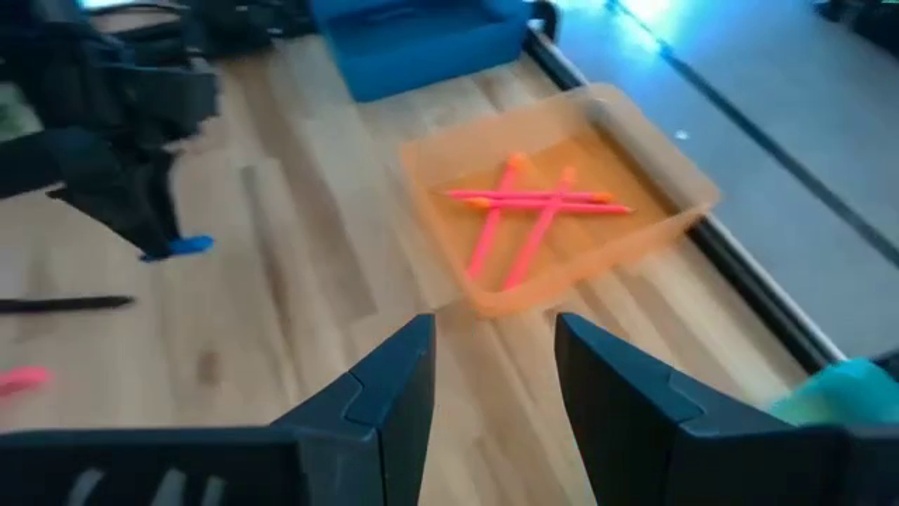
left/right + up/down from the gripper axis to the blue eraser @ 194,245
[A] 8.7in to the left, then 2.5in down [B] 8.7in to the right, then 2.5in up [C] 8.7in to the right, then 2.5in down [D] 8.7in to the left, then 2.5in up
[A] 8.7in to the left, then 2.5in down
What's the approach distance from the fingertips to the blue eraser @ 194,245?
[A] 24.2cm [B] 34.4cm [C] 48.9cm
[A] 24.2cm
